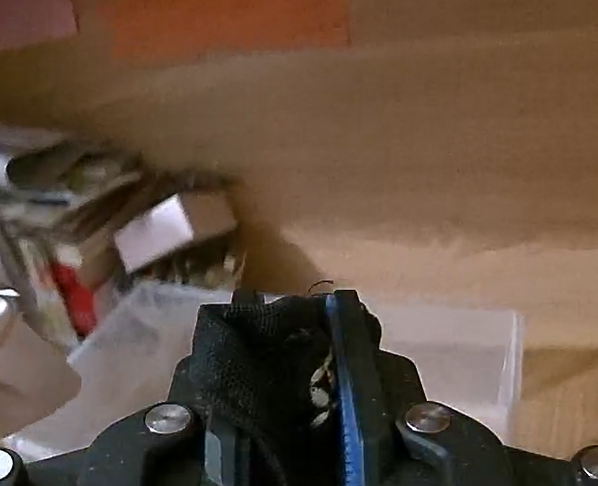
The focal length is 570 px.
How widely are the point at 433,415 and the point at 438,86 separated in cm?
32.4

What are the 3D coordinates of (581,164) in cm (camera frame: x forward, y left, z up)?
(36.2, -19.7, 5.0)

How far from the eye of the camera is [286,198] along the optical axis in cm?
45.6

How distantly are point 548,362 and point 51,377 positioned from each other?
31.5 centimetres

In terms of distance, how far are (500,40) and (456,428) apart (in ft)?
1.061

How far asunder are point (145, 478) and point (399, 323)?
0.277 metres

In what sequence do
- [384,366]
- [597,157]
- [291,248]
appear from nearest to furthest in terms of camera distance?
[384,366] → [597,157] → [291,248]

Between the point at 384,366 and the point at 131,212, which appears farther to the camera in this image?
the point at 131,212

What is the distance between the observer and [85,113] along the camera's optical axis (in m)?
0.485

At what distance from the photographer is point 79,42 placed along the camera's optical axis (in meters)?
0.450

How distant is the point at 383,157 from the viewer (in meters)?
0.412

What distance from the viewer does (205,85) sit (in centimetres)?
43.1

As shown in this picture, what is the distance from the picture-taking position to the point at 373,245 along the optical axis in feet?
1.475

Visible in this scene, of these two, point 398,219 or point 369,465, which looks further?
point 398,219

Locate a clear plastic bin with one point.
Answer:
[453,354]

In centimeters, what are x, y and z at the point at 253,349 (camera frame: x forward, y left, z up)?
(10.8, 0.9, -2.0)

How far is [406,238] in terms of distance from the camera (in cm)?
43.7

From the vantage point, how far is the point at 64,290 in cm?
44.1
